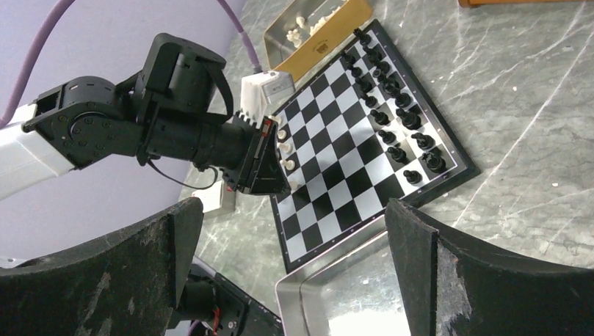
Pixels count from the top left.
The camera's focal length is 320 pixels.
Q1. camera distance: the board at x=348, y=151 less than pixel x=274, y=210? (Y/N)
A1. Y

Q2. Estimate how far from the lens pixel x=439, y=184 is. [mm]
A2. 336 millimetres

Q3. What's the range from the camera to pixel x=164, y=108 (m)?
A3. 0.326 metres

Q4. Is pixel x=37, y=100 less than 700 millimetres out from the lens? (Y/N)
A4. Y

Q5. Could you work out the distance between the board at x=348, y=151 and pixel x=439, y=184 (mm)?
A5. 134 millimetres

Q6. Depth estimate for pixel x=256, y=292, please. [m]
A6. 0.507 metres

